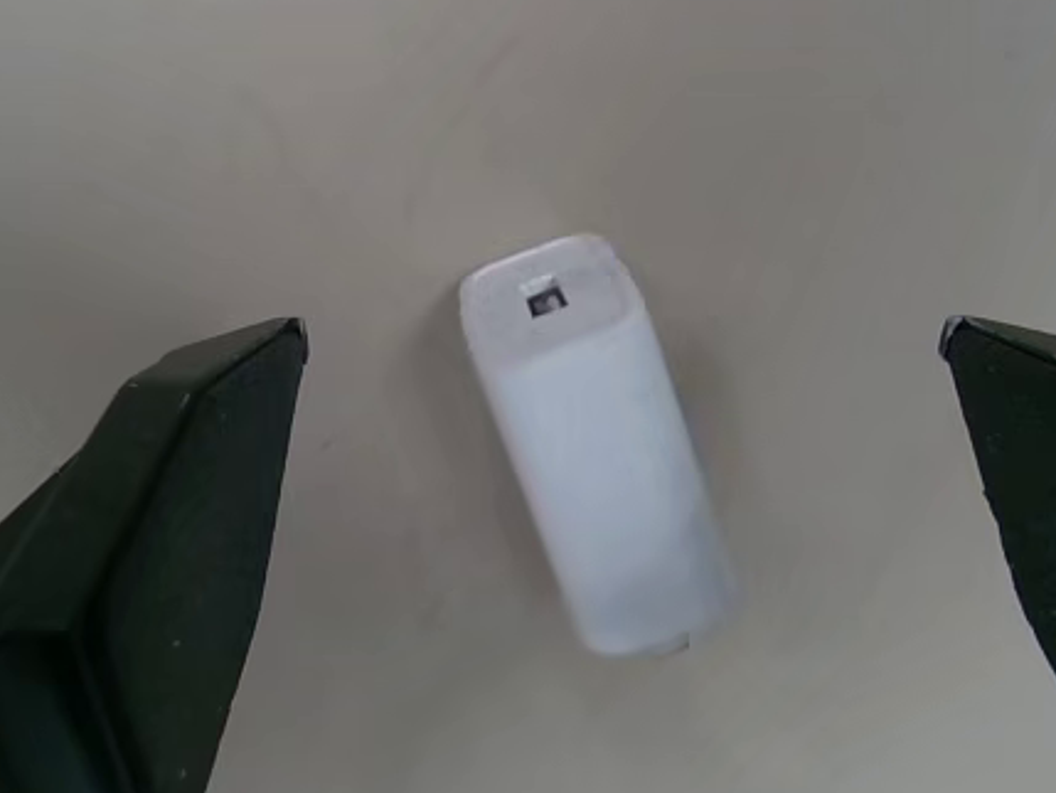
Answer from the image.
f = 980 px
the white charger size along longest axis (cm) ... 5.7
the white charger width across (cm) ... 2.1
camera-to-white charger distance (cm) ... 11.7
